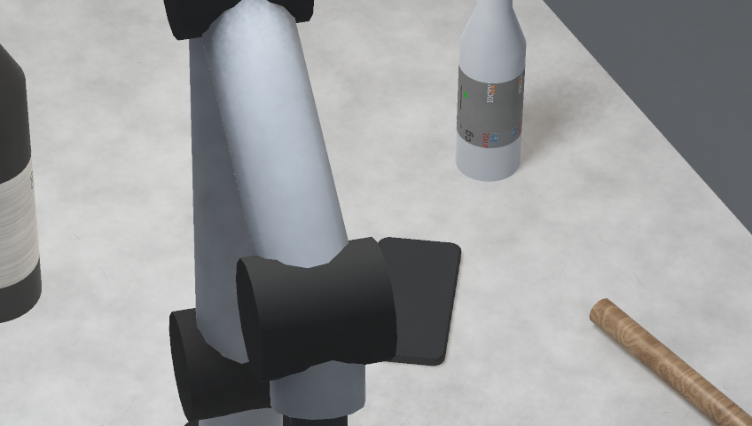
the phone near (422, 296) observed depth - 9.0ft.
camera depth of the spot at pixel (122, 278) - 9.1ft.
depth reading for the spot at pixel (496, 29) - 9.1ft.
the spot at pixel (472, 138) z-depth - 9.3ft.
the spot at pixel (231, 406) depth value - 8.1ft.
camera-to-spot at pixel (734, 403) distance - 8.6ft.
